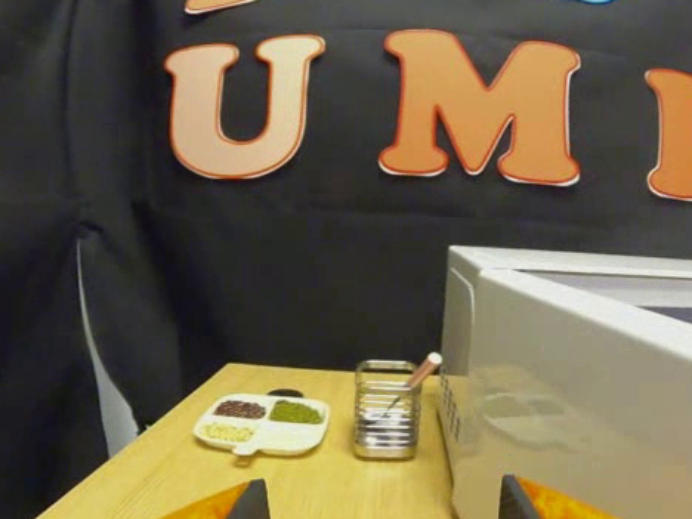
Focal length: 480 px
Give the 3D distance separating point x=275, y=192 and point x=485, y=447. Measure in millimeters.
663 millimeters
Camera distance of the utensil located at x=426, y=370 in millimeters?
503 millimeters
Can you tell how far point x=299, y=209 is from the camera in millimeters?
868 millimeters
